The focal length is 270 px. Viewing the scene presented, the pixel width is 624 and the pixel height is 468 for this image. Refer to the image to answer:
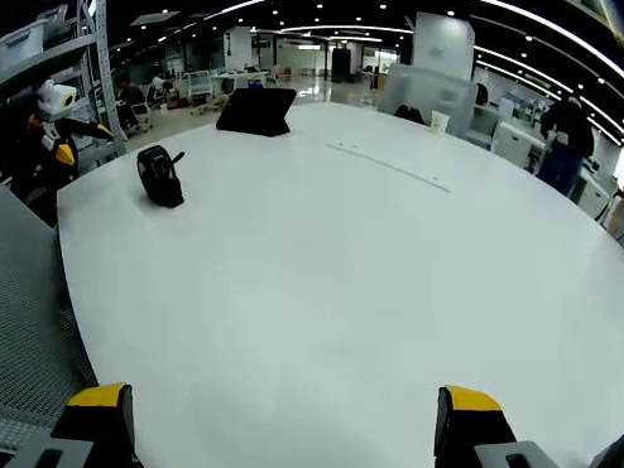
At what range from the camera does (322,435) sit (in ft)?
0.50

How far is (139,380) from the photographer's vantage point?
6.40 inches

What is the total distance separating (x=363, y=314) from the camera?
239 mm

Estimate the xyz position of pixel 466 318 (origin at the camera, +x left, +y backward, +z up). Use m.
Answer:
(-0.166, -0.239, -0.084)

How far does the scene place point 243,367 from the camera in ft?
0.62

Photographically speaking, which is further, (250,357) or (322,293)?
(322,293)

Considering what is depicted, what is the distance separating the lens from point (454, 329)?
228 millimetres

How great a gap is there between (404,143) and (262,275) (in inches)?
21.76

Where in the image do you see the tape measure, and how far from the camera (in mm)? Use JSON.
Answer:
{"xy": [159, 175], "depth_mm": 356}

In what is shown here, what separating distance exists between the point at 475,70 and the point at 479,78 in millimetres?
179

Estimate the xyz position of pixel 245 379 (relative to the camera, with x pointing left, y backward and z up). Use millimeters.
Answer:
(50, -181, -112)

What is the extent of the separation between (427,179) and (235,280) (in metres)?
0.40

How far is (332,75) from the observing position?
508.7 cm

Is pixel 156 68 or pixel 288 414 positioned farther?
pixel 156 68

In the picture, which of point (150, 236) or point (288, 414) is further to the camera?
point (150, 236)

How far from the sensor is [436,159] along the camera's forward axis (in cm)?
57.8

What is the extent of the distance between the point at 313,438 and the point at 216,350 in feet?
0.35

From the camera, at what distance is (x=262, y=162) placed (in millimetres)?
477
